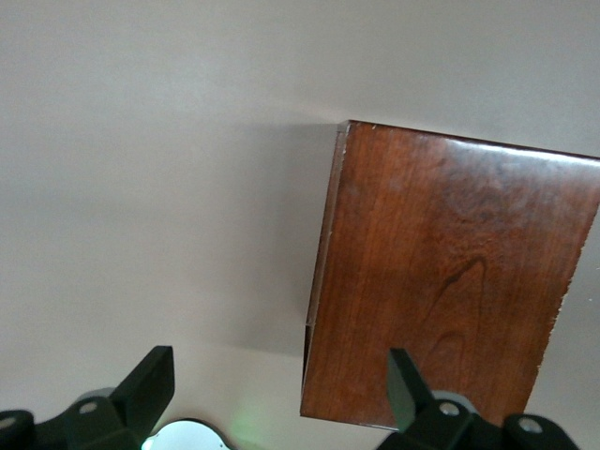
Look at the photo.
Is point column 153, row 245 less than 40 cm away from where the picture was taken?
nope
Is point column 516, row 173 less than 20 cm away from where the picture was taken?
nope
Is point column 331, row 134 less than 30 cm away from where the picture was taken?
nope
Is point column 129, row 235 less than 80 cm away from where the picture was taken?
yep
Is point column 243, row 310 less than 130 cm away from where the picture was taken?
yep
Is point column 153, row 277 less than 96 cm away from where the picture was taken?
yep
